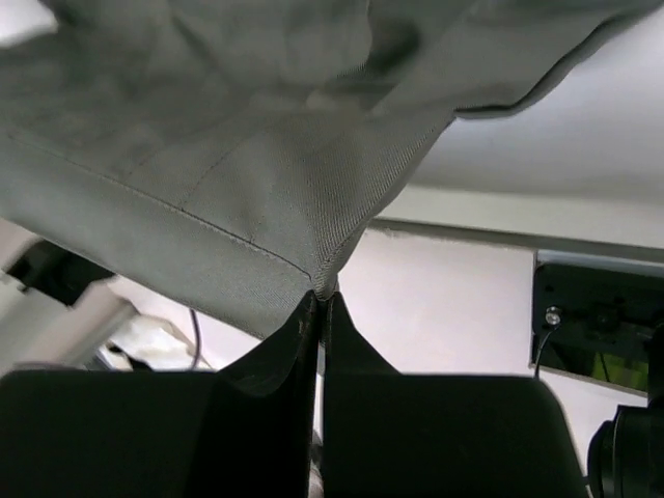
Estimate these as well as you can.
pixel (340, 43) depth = 23 cm
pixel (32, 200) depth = 23 cm
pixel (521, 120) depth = 23 cm
